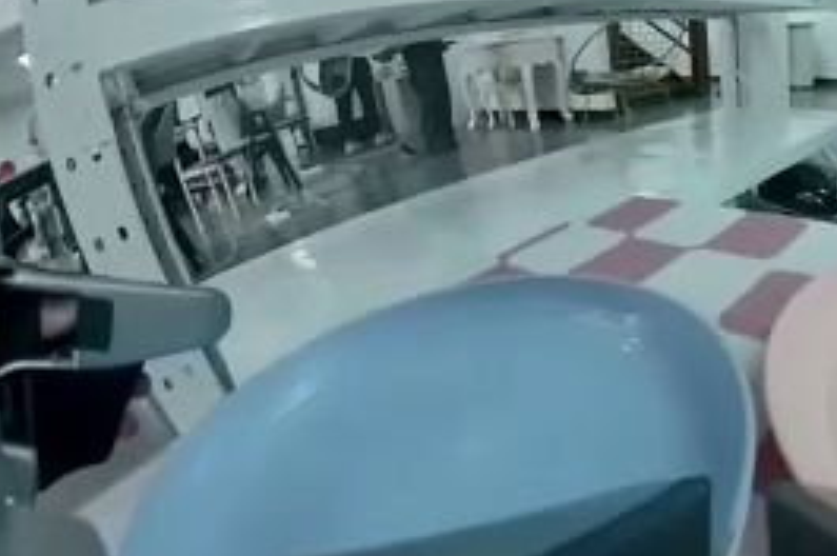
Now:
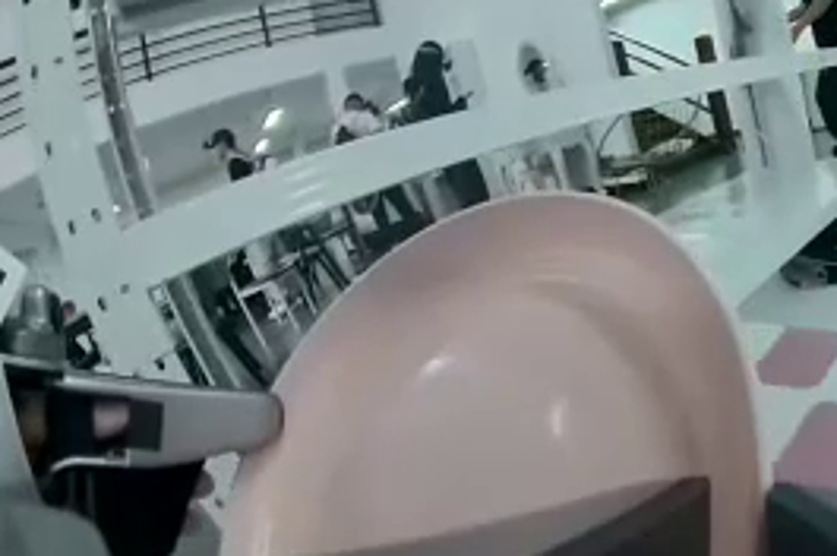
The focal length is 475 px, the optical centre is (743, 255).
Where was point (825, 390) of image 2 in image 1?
[782, 262]
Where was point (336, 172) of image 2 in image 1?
out of view
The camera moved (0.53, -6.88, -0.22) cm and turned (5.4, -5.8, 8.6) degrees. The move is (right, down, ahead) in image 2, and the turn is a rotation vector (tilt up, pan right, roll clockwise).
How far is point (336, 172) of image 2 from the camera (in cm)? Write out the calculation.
Match in image 1: out of view, so can't triangulate
Estimated depth ≈ 33.6 cm
